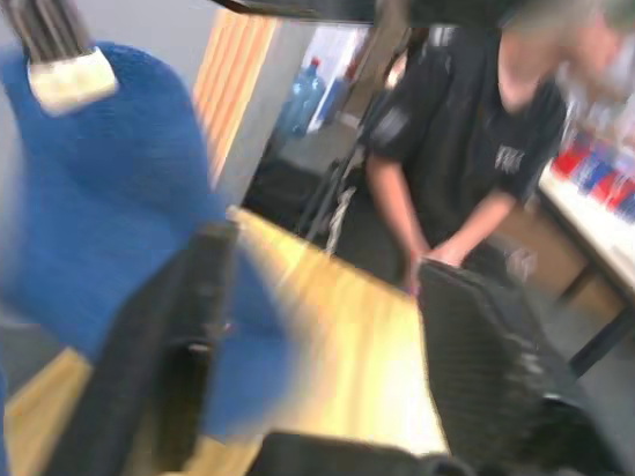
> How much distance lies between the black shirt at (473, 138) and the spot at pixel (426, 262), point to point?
They're about 918mm apart.
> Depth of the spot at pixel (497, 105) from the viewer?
Estimated at 927mm.
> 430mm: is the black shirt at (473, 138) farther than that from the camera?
Yes.
